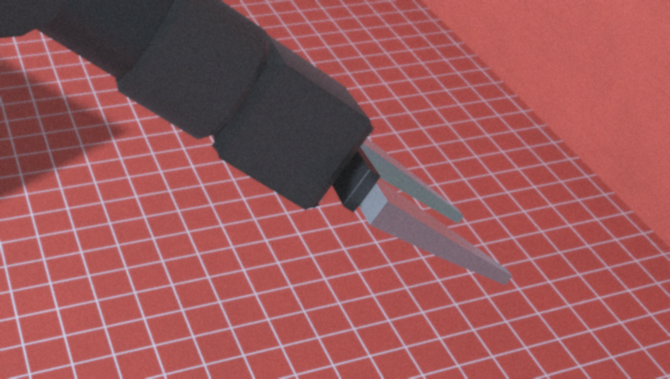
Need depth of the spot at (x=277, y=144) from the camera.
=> About 39.5 centimetres.
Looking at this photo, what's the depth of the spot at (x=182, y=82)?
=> About 37.8 centimetres.
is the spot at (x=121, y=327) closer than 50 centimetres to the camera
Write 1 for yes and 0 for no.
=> 0
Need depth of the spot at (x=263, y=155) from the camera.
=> About 39.6 centimetres.
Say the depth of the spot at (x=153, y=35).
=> About 37.3 centimetres.
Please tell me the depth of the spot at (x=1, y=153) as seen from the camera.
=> About 81.2 centimetres.
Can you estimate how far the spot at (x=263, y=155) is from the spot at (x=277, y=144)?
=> About 0.7 centimetres.
